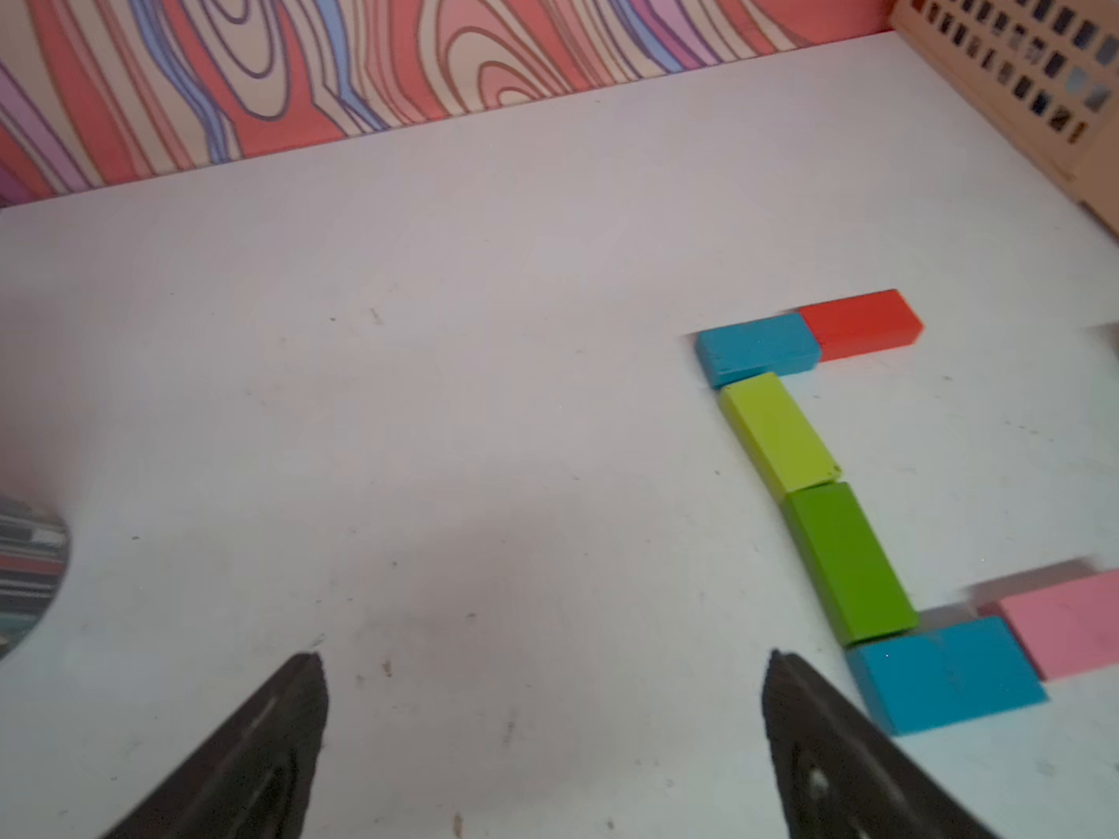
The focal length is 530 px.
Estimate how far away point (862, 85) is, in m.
0.458
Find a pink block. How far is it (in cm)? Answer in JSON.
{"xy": [1097, 621], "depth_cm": 20.5}
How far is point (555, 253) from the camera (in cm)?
36.7
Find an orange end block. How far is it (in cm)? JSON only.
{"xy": [870, 322], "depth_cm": 29.4}
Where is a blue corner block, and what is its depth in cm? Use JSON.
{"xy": [944, 677], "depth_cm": 19.9}
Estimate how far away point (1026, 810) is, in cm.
18.8
